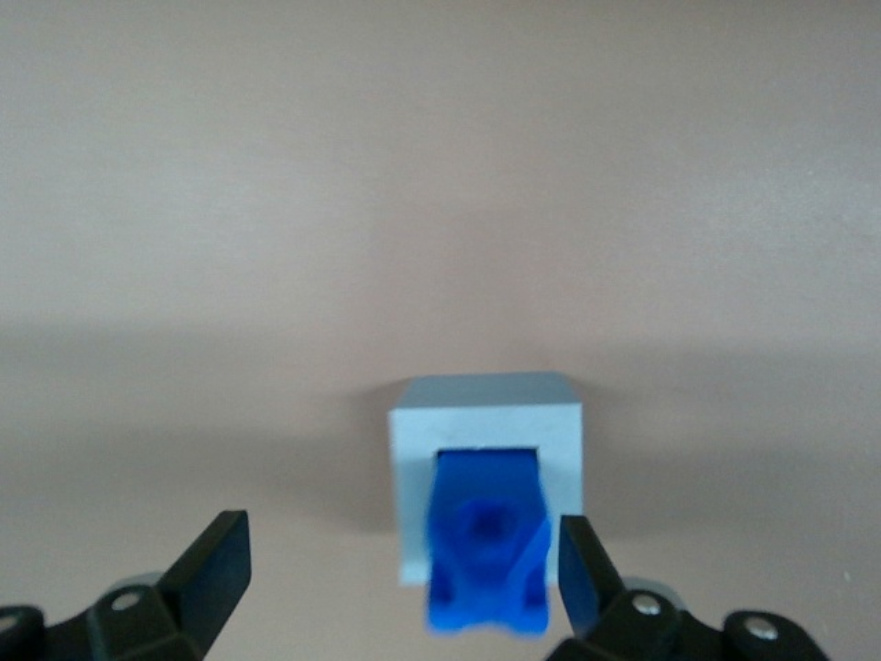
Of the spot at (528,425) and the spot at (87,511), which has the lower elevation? the spot at (87,511)
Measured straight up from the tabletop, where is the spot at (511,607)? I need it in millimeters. about 138mm
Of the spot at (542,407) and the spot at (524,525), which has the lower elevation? the spot at (542,407)
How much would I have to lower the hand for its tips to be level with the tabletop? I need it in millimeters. about 185mm
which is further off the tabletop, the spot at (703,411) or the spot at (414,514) the spot at (414,514)
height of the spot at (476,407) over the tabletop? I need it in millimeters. about 74mm
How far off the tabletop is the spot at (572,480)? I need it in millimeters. about 75mm
